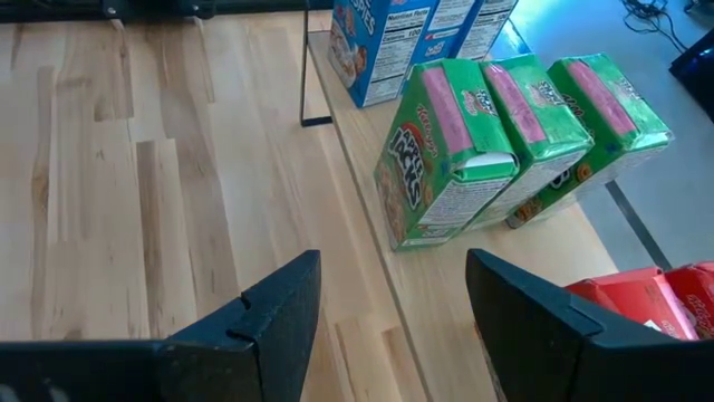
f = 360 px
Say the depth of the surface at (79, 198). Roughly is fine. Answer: 398 millimeters
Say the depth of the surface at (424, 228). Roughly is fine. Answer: 237 millimeters
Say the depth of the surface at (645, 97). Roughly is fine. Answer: 2060 millimeters
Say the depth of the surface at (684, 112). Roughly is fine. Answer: 2052 millimeters
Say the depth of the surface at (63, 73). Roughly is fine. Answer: 464 millimeters
